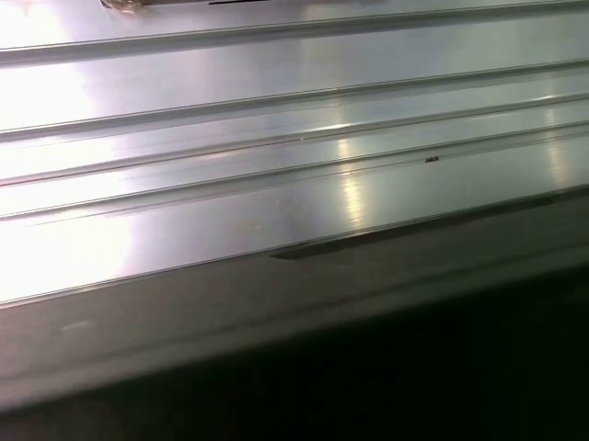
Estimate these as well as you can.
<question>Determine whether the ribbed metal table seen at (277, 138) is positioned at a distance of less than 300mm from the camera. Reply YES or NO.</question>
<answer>YES</answer>
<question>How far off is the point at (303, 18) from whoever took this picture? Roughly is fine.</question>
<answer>198mm</answer>
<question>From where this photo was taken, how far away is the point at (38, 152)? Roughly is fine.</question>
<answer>178mm</answer>
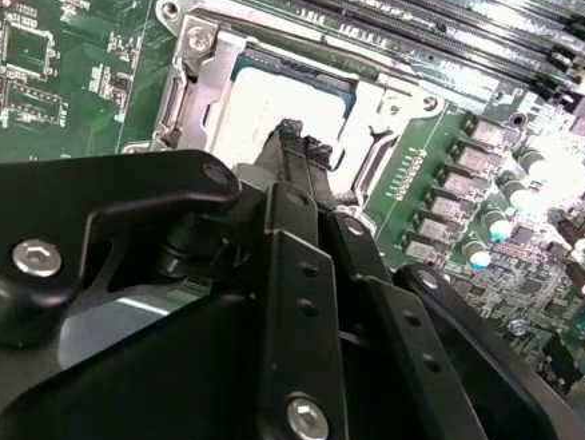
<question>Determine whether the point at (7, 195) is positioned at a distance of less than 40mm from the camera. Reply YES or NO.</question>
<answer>NO</answer>
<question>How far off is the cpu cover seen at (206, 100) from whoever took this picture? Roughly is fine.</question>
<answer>179mm</answer>
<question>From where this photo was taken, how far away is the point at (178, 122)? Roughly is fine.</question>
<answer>184mm</answer>
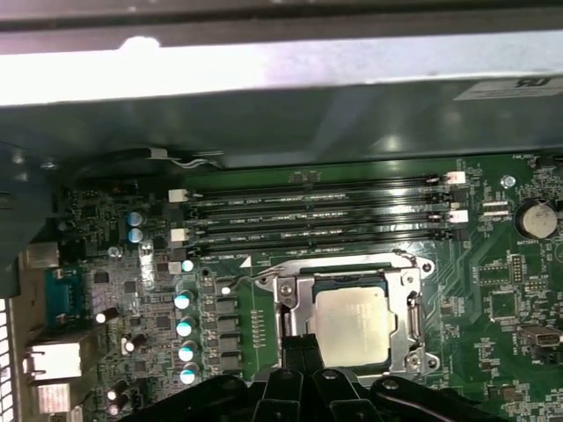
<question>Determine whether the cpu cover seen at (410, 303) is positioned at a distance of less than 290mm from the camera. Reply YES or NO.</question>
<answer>YES</answer>
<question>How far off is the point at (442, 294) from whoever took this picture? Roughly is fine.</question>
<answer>201mm</answer>
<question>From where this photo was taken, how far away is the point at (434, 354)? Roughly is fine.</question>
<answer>201mm</answer>
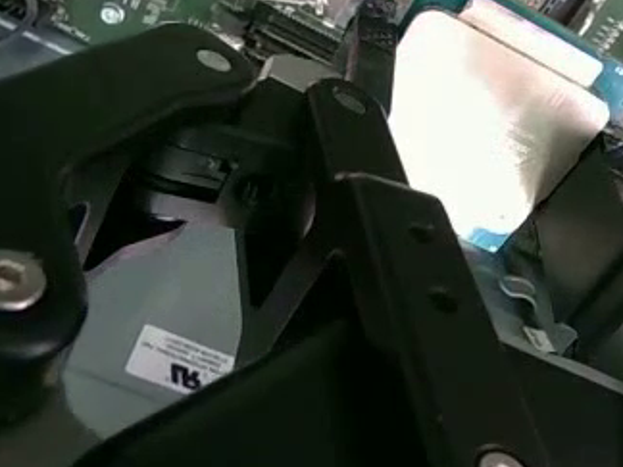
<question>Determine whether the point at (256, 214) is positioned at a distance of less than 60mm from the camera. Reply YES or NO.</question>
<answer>NO</answer>
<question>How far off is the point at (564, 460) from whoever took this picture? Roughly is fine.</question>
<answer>76mm</answer>
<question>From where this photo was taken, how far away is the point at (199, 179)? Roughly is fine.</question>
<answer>105mm</answer>
